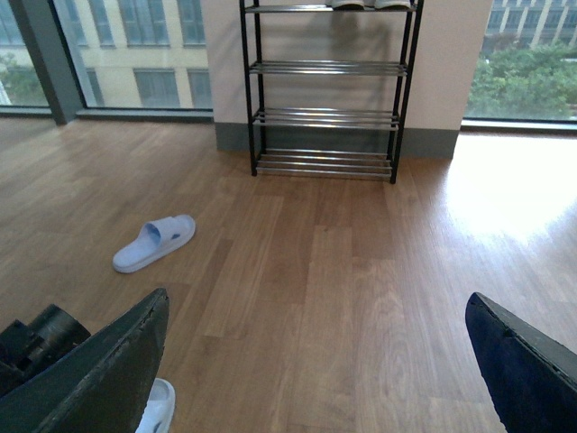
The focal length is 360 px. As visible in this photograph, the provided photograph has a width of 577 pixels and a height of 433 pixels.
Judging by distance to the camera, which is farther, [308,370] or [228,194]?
[228,194]

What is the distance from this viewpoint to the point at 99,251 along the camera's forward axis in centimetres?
92.8

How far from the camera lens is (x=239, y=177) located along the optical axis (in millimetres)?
1284

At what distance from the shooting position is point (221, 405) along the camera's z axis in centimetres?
59.2

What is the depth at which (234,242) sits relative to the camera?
959mm

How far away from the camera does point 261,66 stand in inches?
46.63

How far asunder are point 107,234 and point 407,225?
0.838 metres

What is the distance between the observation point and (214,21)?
47.98 inches

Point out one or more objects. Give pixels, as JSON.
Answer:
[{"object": "black shoe rack", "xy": [325, 90]}]

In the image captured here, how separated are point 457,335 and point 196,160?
1100 millimetres

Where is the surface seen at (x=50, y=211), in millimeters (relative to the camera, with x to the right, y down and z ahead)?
(-728, -28, 1085)

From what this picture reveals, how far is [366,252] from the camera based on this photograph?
917mm

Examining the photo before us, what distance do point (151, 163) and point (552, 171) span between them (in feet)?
4.939

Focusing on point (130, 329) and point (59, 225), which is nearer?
point (130, 329)

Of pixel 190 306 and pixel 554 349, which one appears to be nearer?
pixel 554 349

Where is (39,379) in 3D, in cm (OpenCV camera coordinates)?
(-4.5, 2.9, 6.4)

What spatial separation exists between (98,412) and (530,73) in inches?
75.29

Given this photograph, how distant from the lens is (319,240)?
37.97 inches
